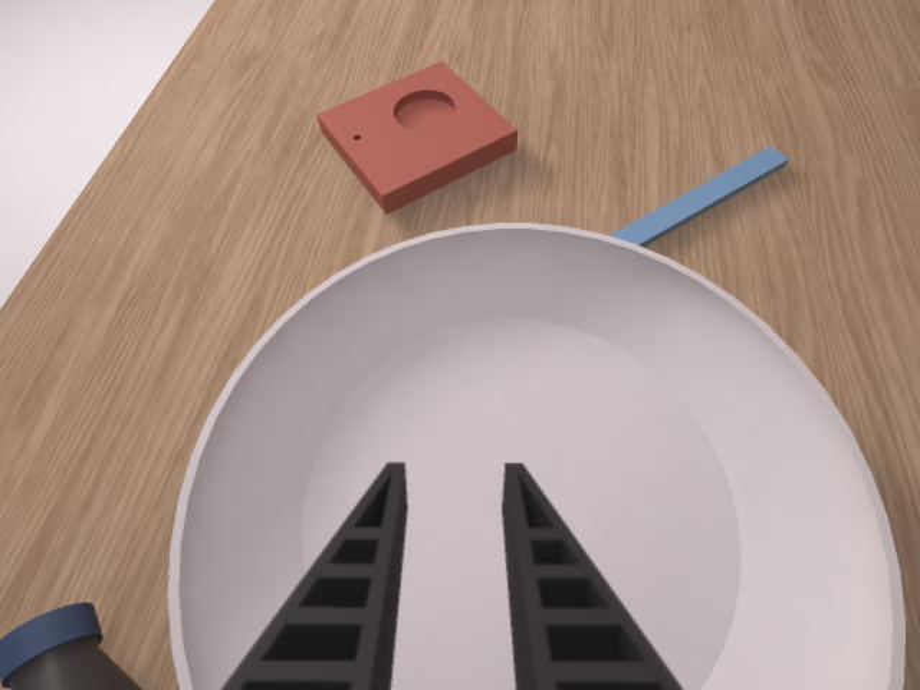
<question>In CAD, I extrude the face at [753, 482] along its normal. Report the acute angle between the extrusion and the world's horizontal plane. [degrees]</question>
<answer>65</answer>
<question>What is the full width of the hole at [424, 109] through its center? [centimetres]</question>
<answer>4</answer>
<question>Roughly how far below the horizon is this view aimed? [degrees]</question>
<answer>61</answer>
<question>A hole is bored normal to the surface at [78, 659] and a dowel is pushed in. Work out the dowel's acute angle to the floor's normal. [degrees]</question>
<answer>60</answer>
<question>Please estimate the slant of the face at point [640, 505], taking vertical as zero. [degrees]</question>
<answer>90</answer>
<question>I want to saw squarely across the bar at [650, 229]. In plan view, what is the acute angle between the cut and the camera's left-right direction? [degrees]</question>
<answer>62</answer>
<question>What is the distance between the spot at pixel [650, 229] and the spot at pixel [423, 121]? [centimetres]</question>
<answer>17</answer>
